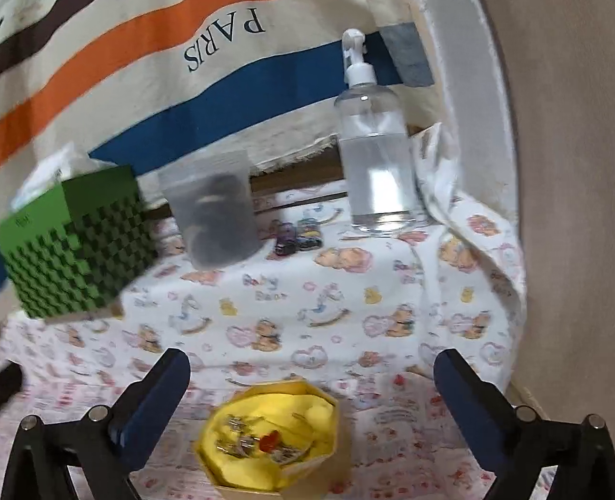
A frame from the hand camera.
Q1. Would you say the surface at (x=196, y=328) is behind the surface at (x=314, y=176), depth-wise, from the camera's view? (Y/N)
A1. N

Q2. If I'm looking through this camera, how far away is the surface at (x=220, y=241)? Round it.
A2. about 11 in

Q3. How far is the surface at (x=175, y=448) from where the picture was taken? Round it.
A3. about 9 in

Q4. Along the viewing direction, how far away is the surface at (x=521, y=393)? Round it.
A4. about 9 in

